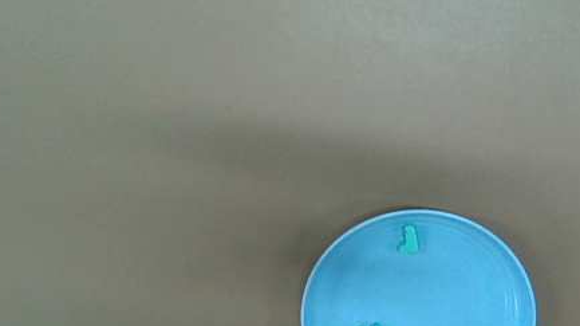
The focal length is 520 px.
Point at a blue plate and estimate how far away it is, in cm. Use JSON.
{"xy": [419, 313], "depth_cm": 45.9}
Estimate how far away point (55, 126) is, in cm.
43.7
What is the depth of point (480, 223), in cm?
44.2
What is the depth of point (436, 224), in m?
0.44
